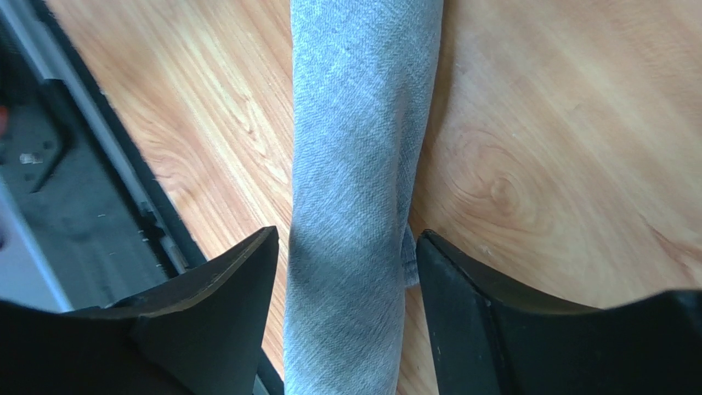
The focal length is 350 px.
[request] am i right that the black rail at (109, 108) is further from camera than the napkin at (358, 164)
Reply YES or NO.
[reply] YES
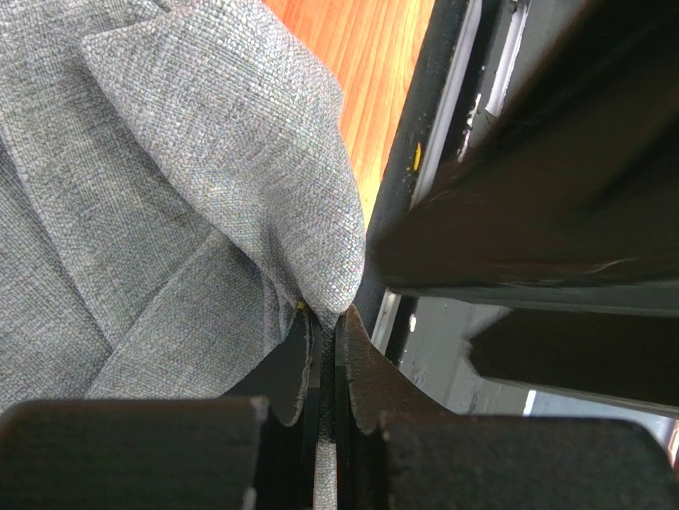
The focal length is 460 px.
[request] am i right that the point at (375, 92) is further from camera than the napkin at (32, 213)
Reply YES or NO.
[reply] YES
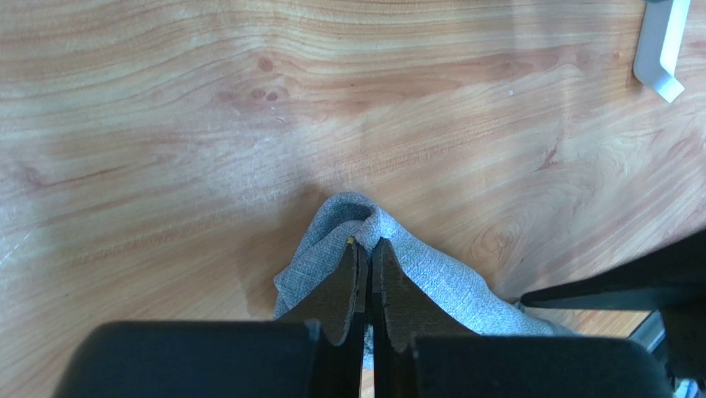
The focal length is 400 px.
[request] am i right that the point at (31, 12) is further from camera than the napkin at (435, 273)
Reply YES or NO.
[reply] NO
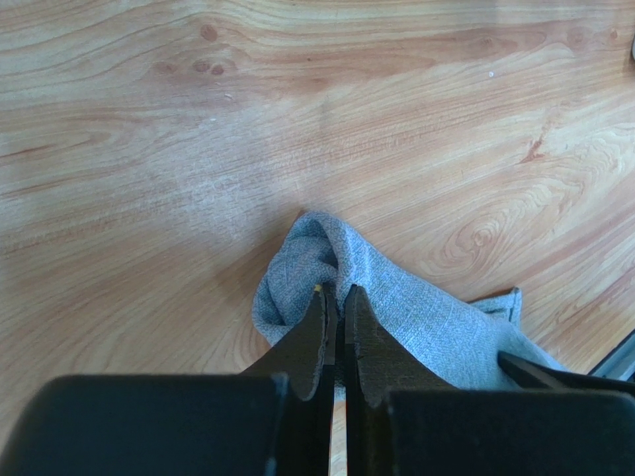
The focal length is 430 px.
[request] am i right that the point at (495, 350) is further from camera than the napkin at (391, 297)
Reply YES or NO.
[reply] YES
